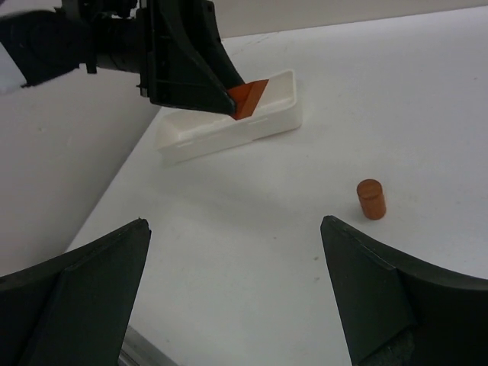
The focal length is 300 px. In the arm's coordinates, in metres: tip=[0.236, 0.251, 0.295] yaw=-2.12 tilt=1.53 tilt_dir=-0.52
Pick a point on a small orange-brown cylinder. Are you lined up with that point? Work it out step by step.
Small orange-brown cylinder: at (370, 190)
Going straight down, the gripper lands at: (353, 328)
Gap right in the image ≈ 0.061 m
Gap up in the image ≈ 0.132 m
Image right, in the arm's axes = (cos(yaw), sin(yaw)) = (cos(-2.12), sin(-2.12)) = (-0.522, -0.853)
Image up, in the arm's axes = (-sin(yaw), cos(yaw)) = (0.853, -0.522)
Move = gap right · image right + gap up · image up = 0.061 · (-0.522, -0.853) + 0.132 · (0.853, -0.522) = (0.081, -0.121) m
Target = tip + move = (0.236, 0.251) + (0.081, -0.121) = (0.317, 0.130) m
Length of the move = √(0.081² + (-0.121)²) = 0.146 m
Lined up (within 0.02 m)? 0.146 ≥ 0.02, so no
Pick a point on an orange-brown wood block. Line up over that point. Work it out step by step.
Orange-brown wood block: at (246, 94)
Going straight down, the gripper lands at: (353, 328)
Gap right in the image ≈ -0.011 m
Gap up in the image ≈ 0.153 m
Image right, in the arm's axes = (cos(yaw), sin(yaw)) = (cos(-2.12), sin(-2.12)) = (-0.522, -0.853)
Image up, in the arm's axes = (-sin(yaw), cos(yaw)) = (0.853, -0.522)
Move = gap right · image right + gap up · image up = -0.011 · (-0.522, -0.853) + 0.153 · (0.853, -0.522) = (0.136, -0.070) m
Target = tip + move = (0.236, 0.251) + (0.136, -0.070) = (0.372, 0.181) m
Length of the move = √(0.136² + (-0.070)²) = 0.153 m
Lined up before the move (within 0.02 m)? 0.153 ≥ 0.02, so no
